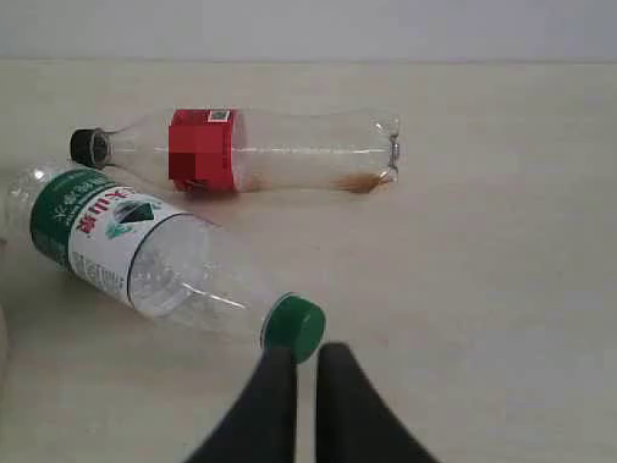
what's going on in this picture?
two clear plastic bottles are lying on a pale surface, with the dark tips of a gripper showing at the bottom edge.
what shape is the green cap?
short round cylinder
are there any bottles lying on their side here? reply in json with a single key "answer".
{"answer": "yes"}
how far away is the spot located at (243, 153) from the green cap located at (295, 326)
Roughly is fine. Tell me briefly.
The distance is about 0.18 m.
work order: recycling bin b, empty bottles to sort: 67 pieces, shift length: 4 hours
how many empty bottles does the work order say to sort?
the work order says to sort 67 pieces.
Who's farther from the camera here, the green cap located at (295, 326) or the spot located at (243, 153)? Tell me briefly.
The spot located at (243, 153) lies farther out.
